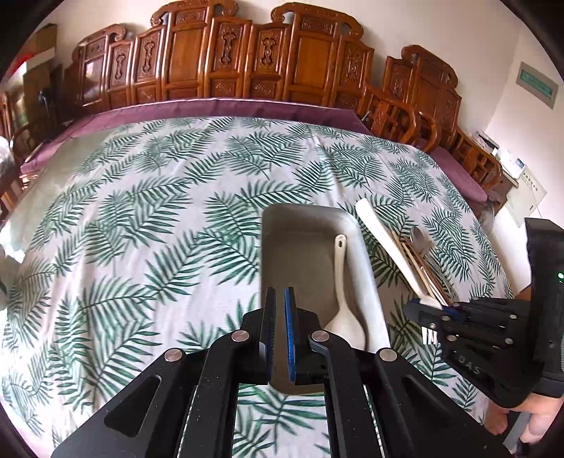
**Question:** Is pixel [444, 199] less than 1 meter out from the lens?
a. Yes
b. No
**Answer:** a. Yes

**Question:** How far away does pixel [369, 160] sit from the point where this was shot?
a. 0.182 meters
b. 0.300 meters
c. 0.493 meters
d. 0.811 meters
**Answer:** c. 0.493 meters

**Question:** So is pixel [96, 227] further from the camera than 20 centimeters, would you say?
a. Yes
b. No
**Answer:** a. Yes

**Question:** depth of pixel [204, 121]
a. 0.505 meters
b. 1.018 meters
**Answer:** a. 0.505 meters

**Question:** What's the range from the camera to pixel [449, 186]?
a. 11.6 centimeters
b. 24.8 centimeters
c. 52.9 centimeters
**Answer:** c. 52.9 centimeters

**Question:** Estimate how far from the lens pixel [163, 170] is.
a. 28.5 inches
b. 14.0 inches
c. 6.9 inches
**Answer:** b. 14.0 inches

